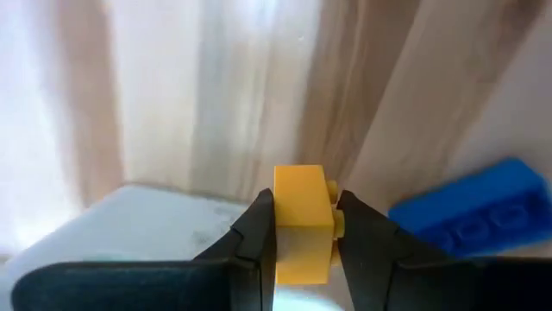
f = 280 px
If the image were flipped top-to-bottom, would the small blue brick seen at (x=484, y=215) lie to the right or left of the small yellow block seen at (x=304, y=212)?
right
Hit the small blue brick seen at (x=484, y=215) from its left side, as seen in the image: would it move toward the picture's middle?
no
